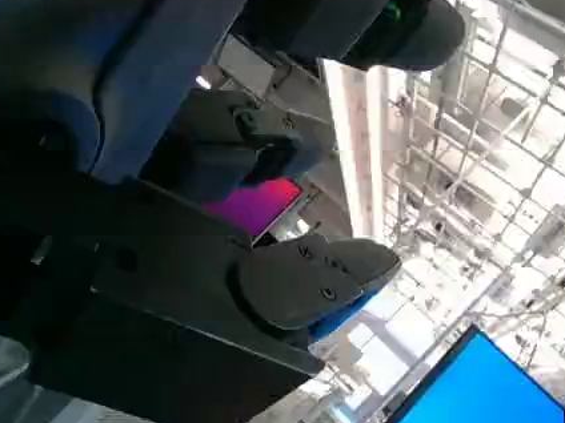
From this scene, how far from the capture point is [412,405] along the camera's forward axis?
1.06 m

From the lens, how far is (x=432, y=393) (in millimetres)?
1069

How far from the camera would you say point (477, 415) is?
1061 mm

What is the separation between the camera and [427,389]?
107.4 cm
